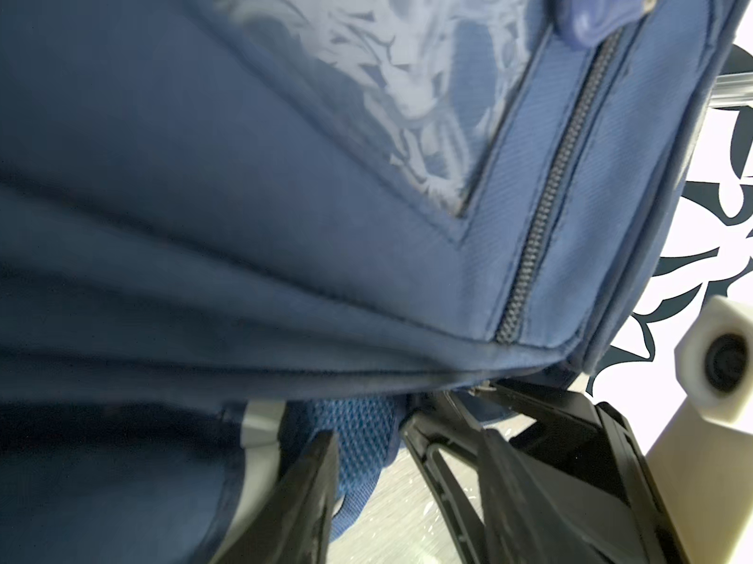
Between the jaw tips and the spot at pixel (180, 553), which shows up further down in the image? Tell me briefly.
The spot at pixel (180, 553) is further down in the image.
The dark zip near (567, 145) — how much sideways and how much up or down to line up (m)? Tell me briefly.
0.048m to the right and 0.078m up, then it's aligned.
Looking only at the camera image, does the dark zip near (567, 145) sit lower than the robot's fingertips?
No.
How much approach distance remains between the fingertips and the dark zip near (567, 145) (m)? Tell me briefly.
0.034m forward.
